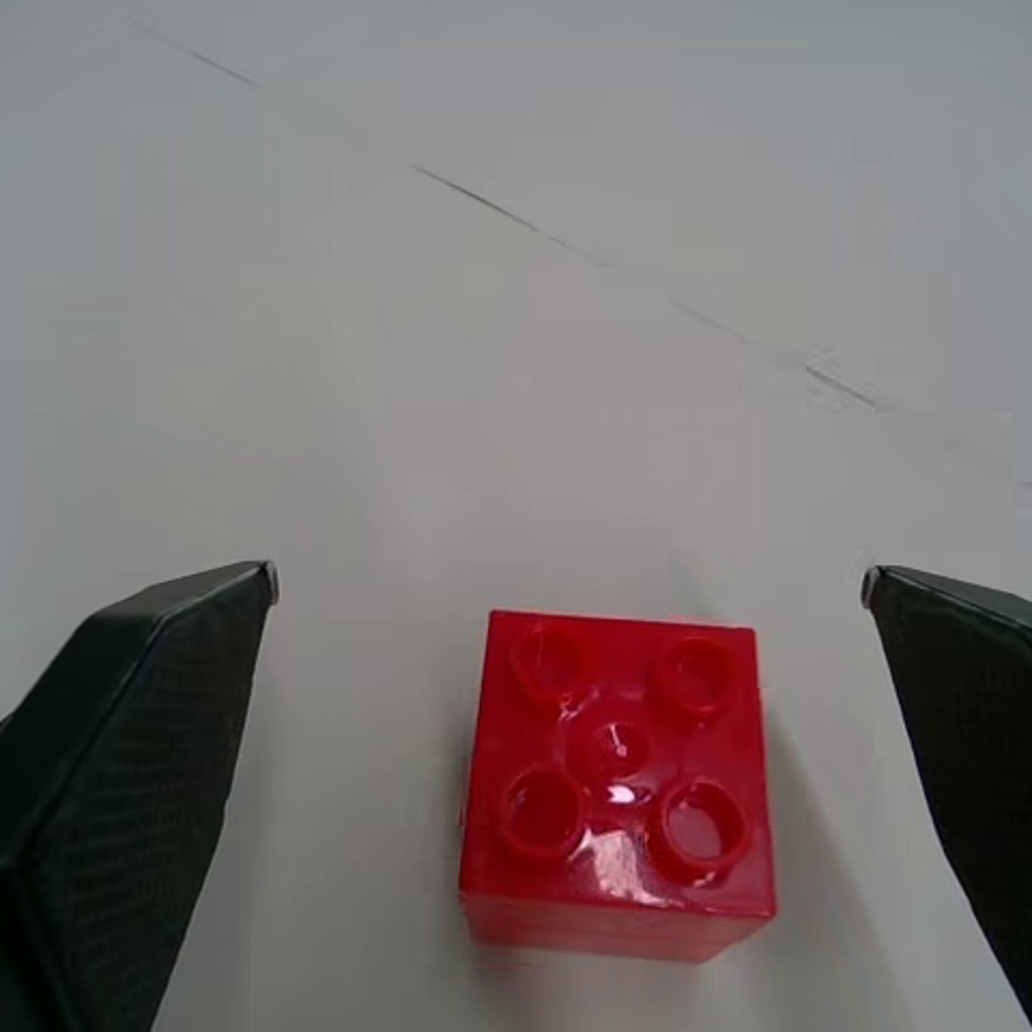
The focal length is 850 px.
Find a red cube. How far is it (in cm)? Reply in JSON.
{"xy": [618, 779], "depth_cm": 8.8}
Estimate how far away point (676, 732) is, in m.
0.091
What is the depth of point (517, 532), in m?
0.139
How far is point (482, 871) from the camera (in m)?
0.084
